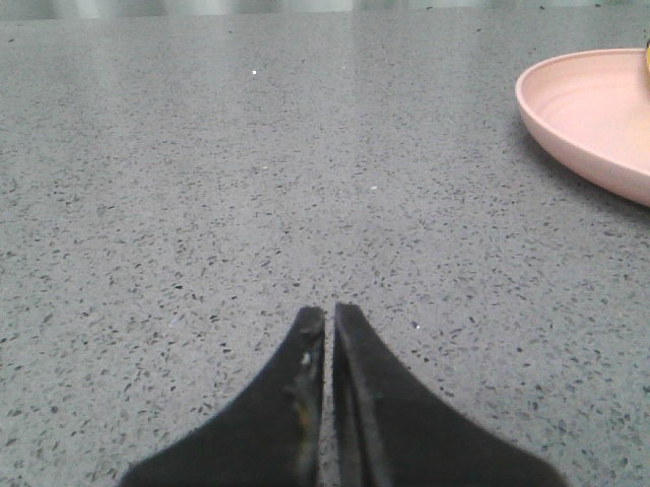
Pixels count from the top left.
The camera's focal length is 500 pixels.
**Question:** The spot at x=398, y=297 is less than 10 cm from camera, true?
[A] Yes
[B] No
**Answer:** [B]

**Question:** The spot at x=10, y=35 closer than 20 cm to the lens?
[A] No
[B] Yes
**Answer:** [A]

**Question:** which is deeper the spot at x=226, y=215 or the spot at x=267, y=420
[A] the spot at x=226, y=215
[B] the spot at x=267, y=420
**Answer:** [A]

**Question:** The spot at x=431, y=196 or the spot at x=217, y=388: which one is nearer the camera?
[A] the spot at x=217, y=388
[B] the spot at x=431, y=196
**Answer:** [A]

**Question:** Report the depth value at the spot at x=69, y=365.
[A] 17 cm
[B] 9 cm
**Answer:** [A]

